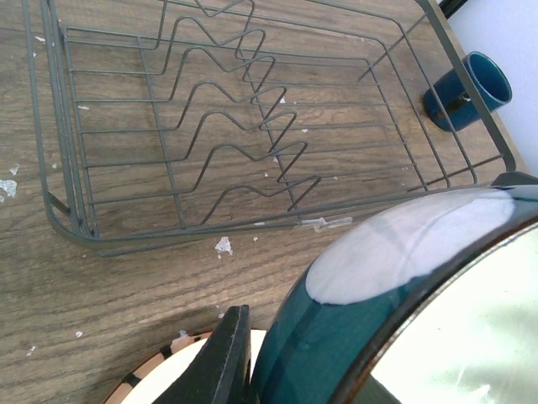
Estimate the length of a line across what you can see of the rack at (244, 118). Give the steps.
Physical size ~ 43.6 cm
Edges: (36, 131), (473, 85)
Apparent size = sqrt((473 - 36)**2 + (131 - 85)**2) = 439 px
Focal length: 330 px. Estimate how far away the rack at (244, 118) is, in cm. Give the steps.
Distance = focal length * physical size / apparent size = 330 * 43.6 / 439 = 32.8 cm
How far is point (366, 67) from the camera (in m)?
0.490
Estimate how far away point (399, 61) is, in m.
0.540
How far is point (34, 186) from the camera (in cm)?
23.8
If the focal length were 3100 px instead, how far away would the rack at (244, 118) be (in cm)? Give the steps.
Distance = focal length * physical size / apparent size = 3100 * 43.6 / 439 = 307.9 cm
